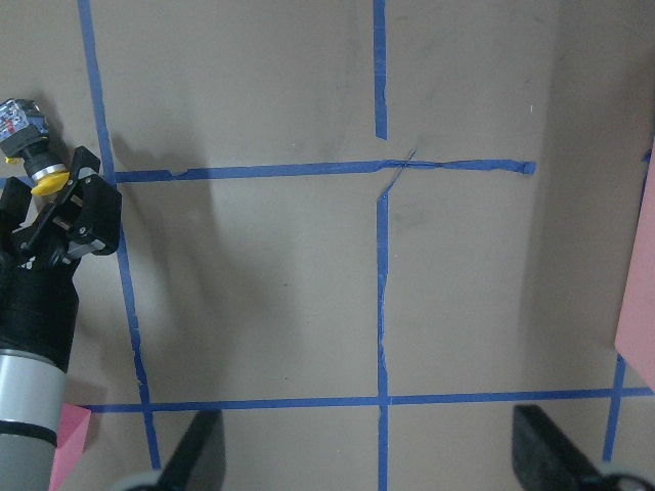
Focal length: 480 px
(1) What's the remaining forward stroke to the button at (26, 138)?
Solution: 9.2 inches
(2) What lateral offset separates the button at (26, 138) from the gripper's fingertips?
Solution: 10.2 inches left
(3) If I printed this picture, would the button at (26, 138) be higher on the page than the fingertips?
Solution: yes
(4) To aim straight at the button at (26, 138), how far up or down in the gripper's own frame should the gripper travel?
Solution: 4.8 inches up
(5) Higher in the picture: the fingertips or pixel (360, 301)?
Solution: pixel (360, 301)
